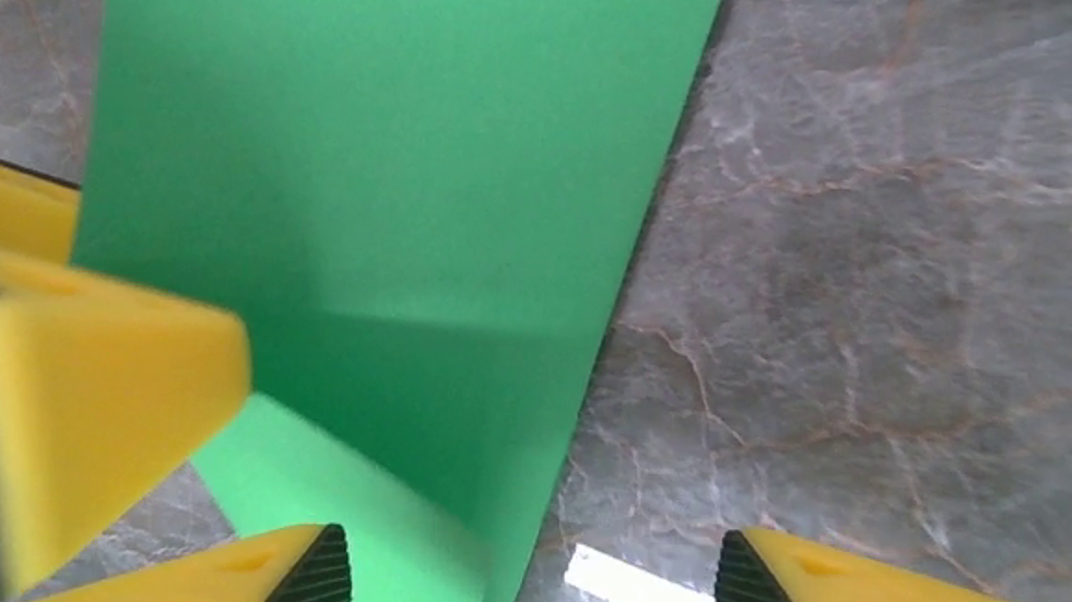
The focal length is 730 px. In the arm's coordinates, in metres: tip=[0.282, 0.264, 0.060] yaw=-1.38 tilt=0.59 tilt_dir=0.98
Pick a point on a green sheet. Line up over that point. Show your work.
Green sheet: at (398, 71)
Where the gripper would land: (634, 469)
Gap right in the image ≈ -0.039 m
Gap up in the image ≈ 0.072 m
Image right, in the arm's axes = (cos(yaw), sin(yaw)) = (cos(-1.38), sin(-1.38)) = (0.190, -0.982)
Image up, in the arm's axes = (-sin(yaw), cos(yaw)) = (0.982, 0.190)
Move = gap right * image right + gap up * image up = -0.039 * (0.190, -0.982) + 0.072 * (0.982, 0.190) = (0.063, 0.052) m
Target = tip + move = (0.282, 0.264) + (0.063, 0.052) = (0.345, 0.316) m
Length of the move = sqrt(0.063^2 + 0.052^2) = 0.082 m
Lined up before the move (within 0.02 m)? 0.082 >= 0.02, so no
